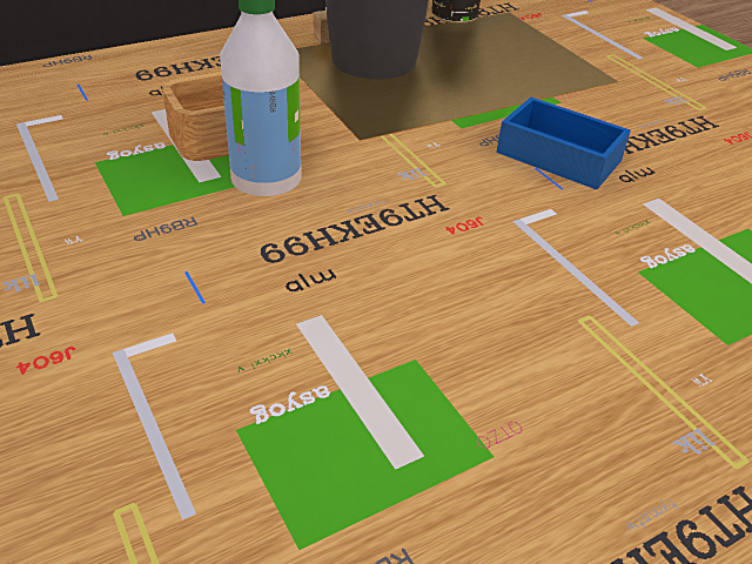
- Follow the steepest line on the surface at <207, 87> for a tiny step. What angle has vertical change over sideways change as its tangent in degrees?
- 90 degrees
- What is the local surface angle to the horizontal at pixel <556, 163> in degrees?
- 90 degrees
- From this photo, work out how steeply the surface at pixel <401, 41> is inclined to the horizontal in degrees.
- 84 degrees
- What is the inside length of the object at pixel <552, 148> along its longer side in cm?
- 10.2 cm
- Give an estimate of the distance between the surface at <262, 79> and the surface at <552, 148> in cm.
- 29.8 cm
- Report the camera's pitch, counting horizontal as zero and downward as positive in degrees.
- 41 degrees
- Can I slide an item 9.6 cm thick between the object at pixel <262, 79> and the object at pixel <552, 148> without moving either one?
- yep
